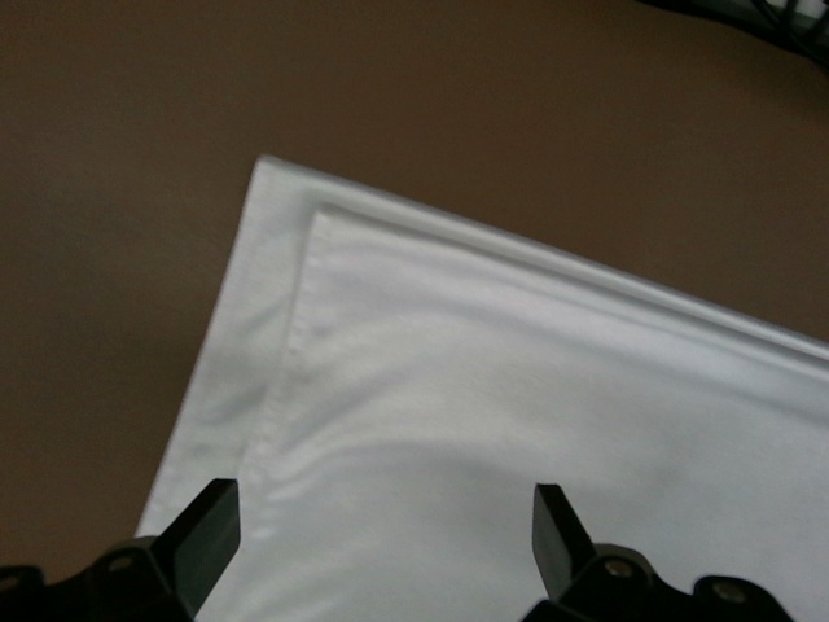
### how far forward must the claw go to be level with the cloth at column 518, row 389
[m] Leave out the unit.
0.124

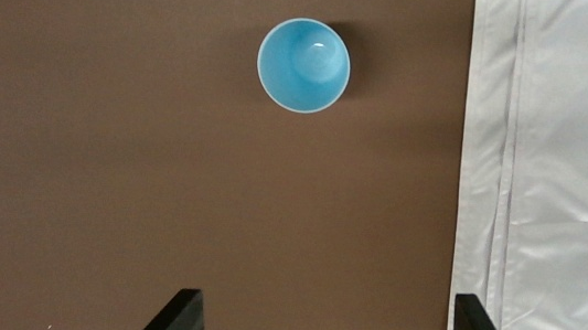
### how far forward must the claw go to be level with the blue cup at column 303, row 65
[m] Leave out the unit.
0.278

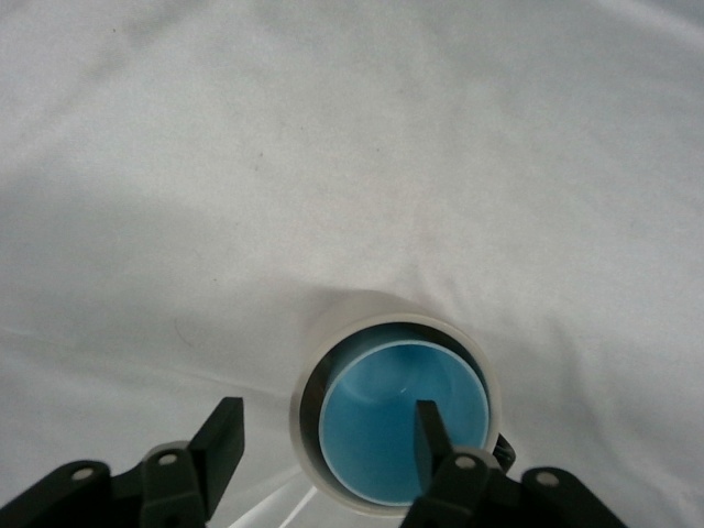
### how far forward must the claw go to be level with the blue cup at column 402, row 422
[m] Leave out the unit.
0.068

